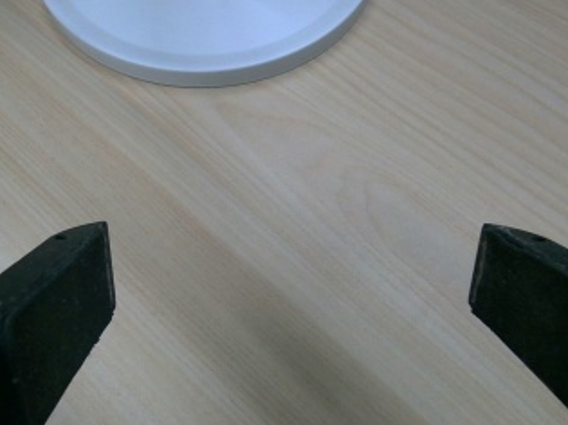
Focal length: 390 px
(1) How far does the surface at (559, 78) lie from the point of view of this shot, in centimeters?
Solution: roughly 22.3 cm
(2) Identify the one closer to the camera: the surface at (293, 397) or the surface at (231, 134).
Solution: the surface at (293, 397)
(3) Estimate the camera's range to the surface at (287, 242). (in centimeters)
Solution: roughly 18.1 cm
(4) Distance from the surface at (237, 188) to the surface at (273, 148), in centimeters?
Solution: roughly 2.8 cm
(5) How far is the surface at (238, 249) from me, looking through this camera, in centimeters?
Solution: roughly 17.8 cm
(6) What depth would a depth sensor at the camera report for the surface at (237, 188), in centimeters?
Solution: roughly 18.8 cm
